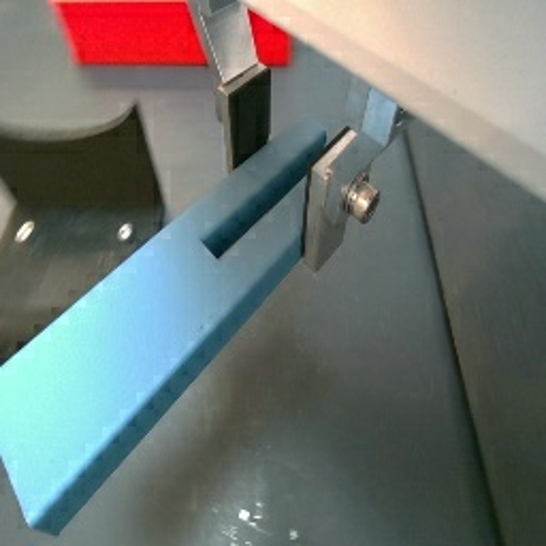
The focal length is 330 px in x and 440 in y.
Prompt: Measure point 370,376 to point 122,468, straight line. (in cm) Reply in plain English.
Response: Taking depth into account, point 370,376 and point 122,468 are 15.5 centimetres apart.

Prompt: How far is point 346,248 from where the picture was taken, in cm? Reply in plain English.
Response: In this image, the depth of point 346,248 is roughly 25.5 centimetres.

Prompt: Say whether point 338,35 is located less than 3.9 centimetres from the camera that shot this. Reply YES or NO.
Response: NO

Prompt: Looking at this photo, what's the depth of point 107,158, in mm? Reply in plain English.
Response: In camera coordinates, point 107,158 has a depth of 232 millimetres.

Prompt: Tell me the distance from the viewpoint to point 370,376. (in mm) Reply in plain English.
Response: From the lens, point 370,376 is about 213 millimetres away.

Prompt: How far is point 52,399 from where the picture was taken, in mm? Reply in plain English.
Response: Point 52,399 sits 101 millimetres from the camera.

